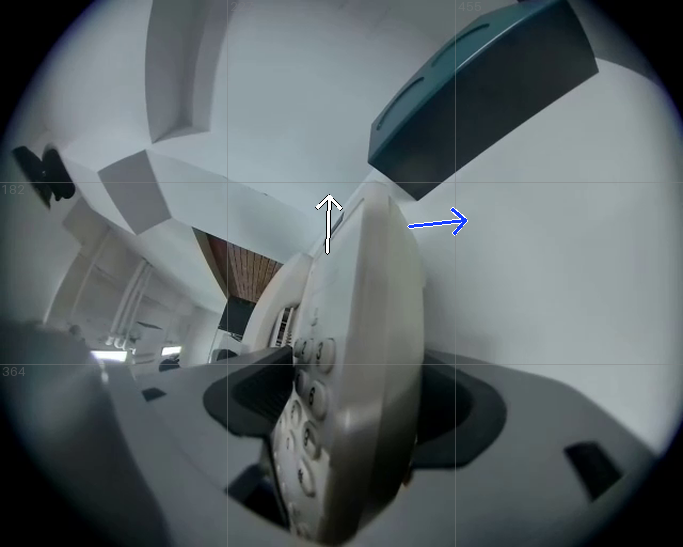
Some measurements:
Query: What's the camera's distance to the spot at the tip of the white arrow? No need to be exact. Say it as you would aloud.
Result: Forty centimetres.
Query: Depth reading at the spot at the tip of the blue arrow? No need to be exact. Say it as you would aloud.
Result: Ten centimetres.
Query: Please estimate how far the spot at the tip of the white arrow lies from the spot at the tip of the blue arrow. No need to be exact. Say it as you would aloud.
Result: Thirty-six centimetres.
